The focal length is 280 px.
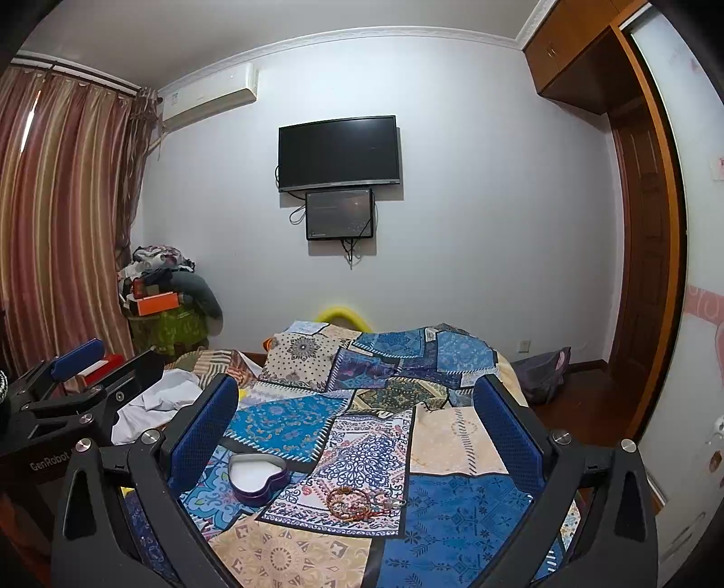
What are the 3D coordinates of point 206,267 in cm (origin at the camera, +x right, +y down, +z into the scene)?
(-106.1, -23.1, 182.6)

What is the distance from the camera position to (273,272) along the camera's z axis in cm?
176.8

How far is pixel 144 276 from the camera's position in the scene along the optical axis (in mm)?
1457

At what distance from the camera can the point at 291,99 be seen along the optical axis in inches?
59.36

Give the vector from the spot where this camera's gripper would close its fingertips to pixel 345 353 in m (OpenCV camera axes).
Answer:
(-0.027, 0.139, 0.776)

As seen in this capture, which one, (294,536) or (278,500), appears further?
(278,500)

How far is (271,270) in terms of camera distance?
1.768 m

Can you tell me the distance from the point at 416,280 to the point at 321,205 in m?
0.721

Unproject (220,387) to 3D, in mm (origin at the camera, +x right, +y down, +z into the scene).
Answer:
(-53, 35, 99)

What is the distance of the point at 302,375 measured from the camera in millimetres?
812

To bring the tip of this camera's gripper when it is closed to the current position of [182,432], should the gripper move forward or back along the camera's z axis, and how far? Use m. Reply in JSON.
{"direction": "back", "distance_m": 0.058}

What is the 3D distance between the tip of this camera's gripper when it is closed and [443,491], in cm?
30.2

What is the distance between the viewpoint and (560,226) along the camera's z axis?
144.0 centimetres

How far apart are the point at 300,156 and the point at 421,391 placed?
4.851 feet

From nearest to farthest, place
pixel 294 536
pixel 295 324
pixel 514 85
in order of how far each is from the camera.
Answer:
pixel 294 536 < pixel 295 324 < pixel 514 85

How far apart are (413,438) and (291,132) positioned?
5.712 feet

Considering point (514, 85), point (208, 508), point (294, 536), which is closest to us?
point (294, 536)

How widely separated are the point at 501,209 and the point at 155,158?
2701 mm

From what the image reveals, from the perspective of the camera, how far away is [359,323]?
1740 mm

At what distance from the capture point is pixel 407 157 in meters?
1.510

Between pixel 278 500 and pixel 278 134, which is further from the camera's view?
pixel 278 134

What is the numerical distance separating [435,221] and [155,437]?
5.515 feet

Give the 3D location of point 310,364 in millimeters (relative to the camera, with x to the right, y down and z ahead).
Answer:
(-130, 201, 844)

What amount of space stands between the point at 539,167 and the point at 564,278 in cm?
76.8

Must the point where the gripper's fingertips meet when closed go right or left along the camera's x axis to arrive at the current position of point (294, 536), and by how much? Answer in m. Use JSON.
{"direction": "left", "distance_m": 0.065}

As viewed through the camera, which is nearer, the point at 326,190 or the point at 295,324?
the point at 295,324

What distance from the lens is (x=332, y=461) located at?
37.7 cm
